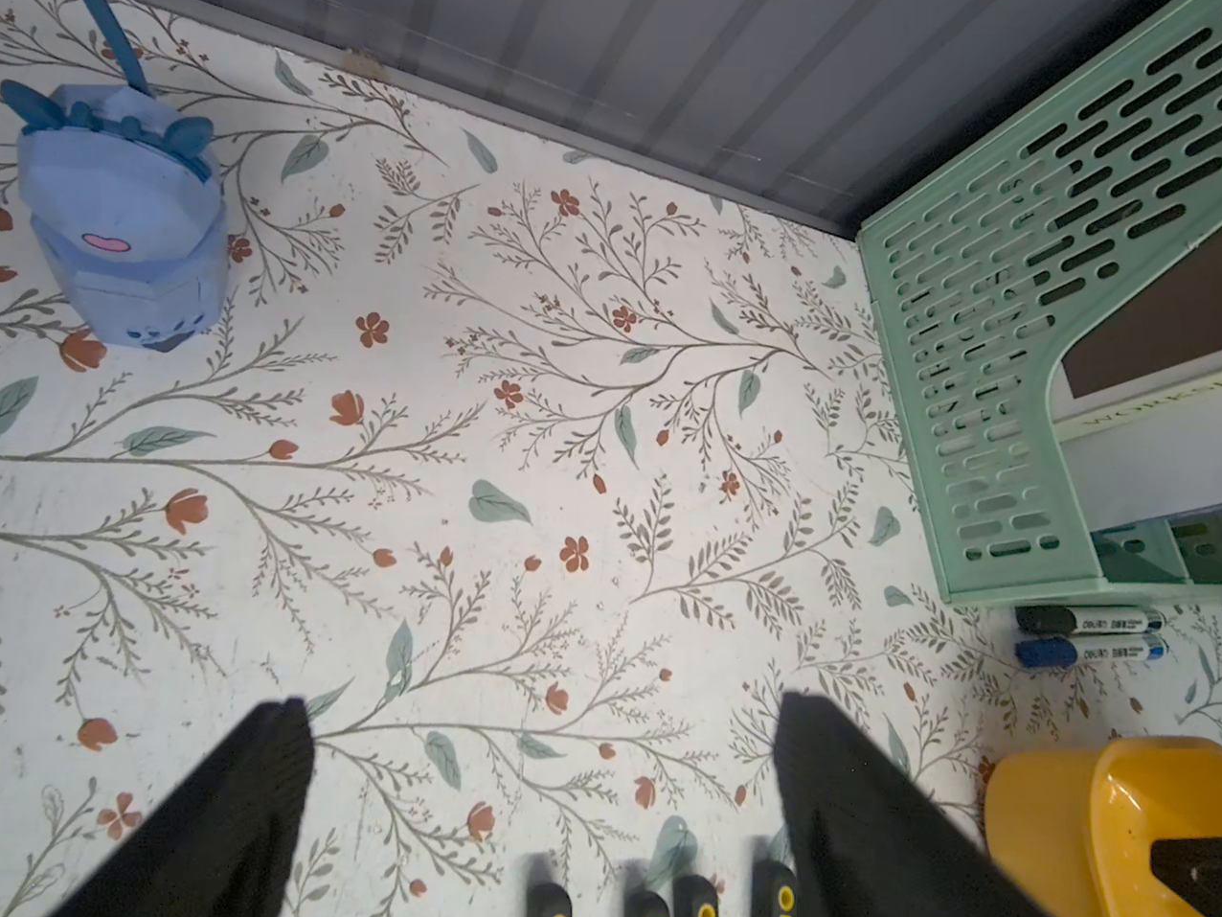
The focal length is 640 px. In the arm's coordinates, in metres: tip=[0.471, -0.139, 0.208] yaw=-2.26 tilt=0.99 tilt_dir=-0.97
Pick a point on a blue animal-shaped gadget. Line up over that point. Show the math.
Blue animal-shaped gadget: at (117, 168)
Going straight down, the gripper lands at: (345, 718)
Offset right in the image ~ -0.099 m
Offset up in the image ~ 0.137 m
Image right, in the arm's axes = (cos(yaw), sin(yaw)) = (cos(-2.26), sin(-2.26)) = (-0.636, -0.772)
Image up, in the arm's axes = (-sin(yaw), cos(yaw)) = (0.772, -0.636)
Move = offset right * image right + offset up * image up = -0.099 * (-0.636, -0.772) + 0.137 * (0.772, -0.636) = (0.169, -0.011) m
Goal = tip + move = (0.471, -0.139) + (0.169, -0.011) = (0.640, -0.150) m
Distance to move = sqrt(0.169**2 + (-0.011)**2) = 0.169 m
Already lined up (within 0.02 m)? 0.169 >= 0.02, so no
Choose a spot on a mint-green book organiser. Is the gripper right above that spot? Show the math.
Mint-green book organiser: at (1074, 204)
Going straight down, the gripper lands at: (345, 718)
Offset right in the image ~ 0.338 m
Offset up in the image ~ 0.234 m
Image right, in the arm's axes = (cos(yaw), sin(yaw)) = (cos(-2.26), sin(-2.26)) = (-0.636, -0.772)
Image up, in the arm's axes = (-sin(yaw), cos(yaw)) = (0.772, -0.636)
Move = offset right * image right + offset up * image up = 0.338 * (-0.636, -0.772) + 0.234 * (0.772, -0.636) = (-0.034, -0.410) m
Goal = tip + move = (0.471, -0.139) + (-0.034, -0.410) = (0.437, -0.549) m
Distance to move = sqrt((-0.034)**2 + (-0.410)**2) = 0.411 m
Lined up (within 0.02 m)? 0.411 >= 0.02, so no
